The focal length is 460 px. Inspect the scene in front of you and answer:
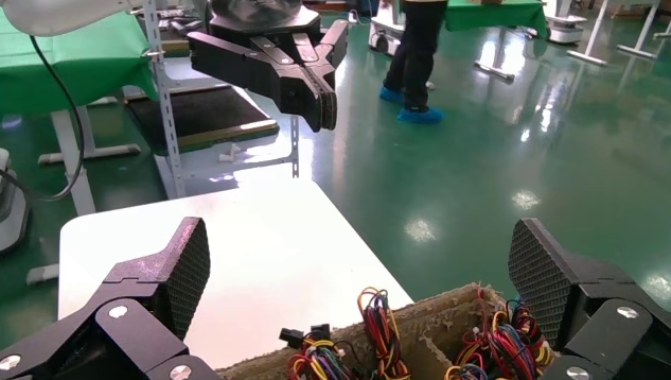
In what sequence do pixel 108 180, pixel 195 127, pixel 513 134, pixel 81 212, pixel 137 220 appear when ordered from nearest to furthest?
pixel 137 220 < pixel 81 212 < pixel 195 127 < pixel 108 180 < pixel 513 134

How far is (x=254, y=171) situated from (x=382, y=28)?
130.06 inches

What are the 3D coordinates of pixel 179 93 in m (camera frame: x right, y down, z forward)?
(-0.777, -0.476, 2.298)

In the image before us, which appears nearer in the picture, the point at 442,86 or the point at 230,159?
the point at 230,159

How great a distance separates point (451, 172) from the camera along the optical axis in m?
2.665

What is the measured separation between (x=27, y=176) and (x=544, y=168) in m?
2.874

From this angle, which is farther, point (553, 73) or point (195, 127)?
point (553, 73)

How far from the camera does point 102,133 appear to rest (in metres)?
2.840

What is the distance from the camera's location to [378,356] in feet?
1.332

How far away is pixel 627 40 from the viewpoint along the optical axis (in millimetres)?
5378

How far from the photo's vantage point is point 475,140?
119.51 inches

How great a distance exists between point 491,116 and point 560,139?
0.511 metres

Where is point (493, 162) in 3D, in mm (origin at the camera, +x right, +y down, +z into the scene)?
(941, -160, 2778)

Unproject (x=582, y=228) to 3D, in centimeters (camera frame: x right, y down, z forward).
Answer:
(119.8, 18.9, 224.7)

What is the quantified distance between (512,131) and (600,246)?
1217 mm

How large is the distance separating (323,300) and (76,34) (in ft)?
4.076

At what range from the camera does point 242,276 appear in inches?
34.42

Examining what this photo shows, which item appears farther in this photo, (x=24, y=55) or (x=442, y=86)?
(x=442, y=86)

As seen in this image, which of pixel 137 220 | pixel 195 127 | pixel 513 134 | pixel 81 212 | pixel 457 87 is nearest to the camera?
pixel 137 220

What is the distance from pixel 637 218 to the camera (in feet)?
7.687

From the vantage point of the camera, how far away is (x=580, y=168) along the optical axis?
2.767 m

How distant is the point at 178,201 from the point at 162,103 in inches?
24.61

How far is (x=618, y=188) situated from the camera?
101.47 inches
